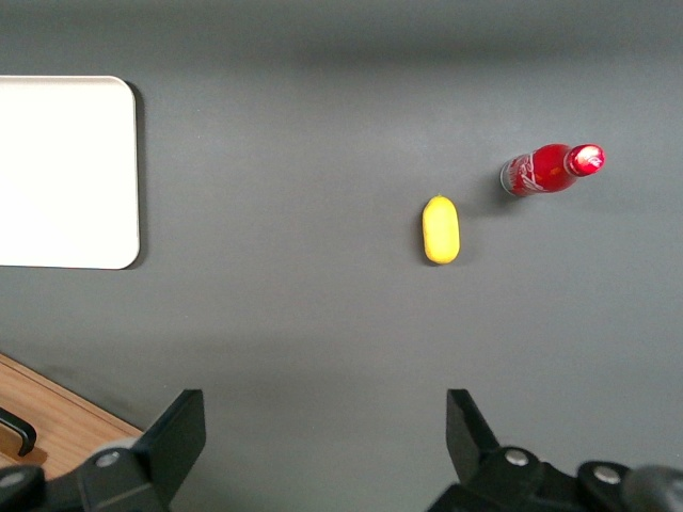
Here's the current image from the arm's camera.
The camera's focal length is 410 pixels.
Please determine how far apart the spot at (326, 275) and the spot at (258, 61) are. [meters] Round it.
Roughly 0.30m
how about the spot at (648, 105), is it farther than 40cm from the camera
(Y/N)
Y
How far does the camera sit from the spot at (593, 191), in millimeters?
Roughly 536mm
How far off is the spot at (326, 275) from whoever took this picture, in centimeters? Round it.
Roughly 57cm
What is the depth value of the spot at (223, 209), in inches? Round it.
Roughly 22in
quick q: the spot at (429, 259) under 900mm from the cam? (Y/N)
Y
